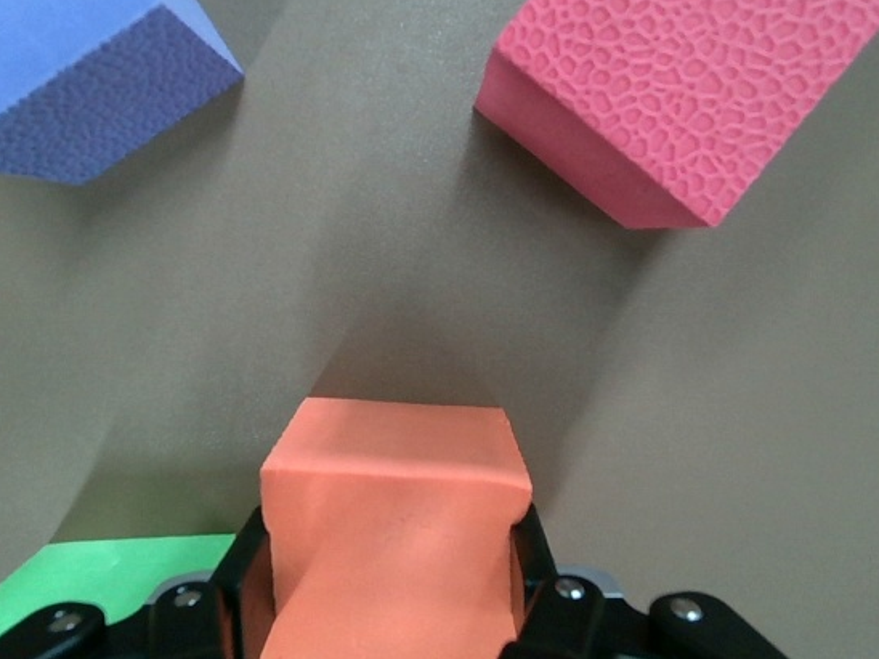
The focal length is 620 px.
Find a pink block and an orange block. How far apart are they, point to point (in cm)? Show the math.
Pink block: pixel (679, 42), depth: about 12.5 cm
Orange block: pixel (393, 502), depth: about 13.8 cm
Offset in the image plane: about 11.4 cm
Depth offset = 13.8 - 12.5 = 1.3 cm
Distance = sqrt(offset in the image plane^2 + depth offset^2) = sqrt(11.4^2 + 1.3^2) = 11.5 cm
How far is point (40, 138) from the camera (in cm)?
14.4
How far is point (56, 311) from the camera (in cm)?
19.0
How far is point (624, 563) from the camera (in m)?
0.203
